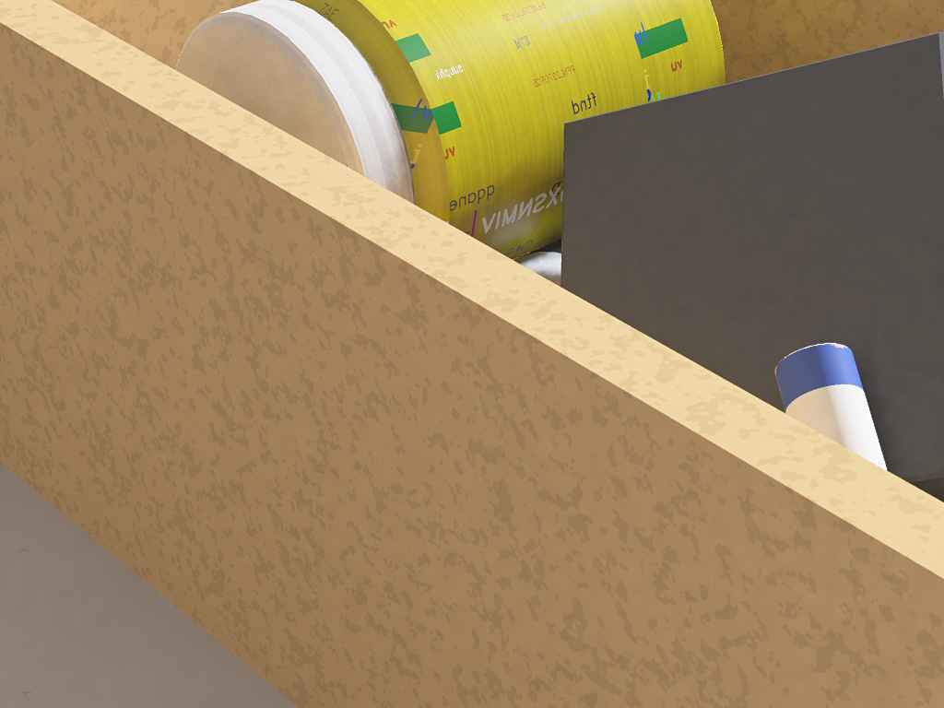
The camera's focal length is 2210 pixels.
The z-distance from the camera to point (571, 5) is 46.8 cm.
The z-distance from the camera to point (732, 348) is 41.6 cm.
The z-distance from the camera to point (689, 289) is 42.7 cm.
The z-distance from the camera to point (329, 436) is 40.5 cm.
The z-distance from the camera to point (819, 427) is 38.6 cm.
The z-distance from the camera to point (711, 20) is 48.8 cm.
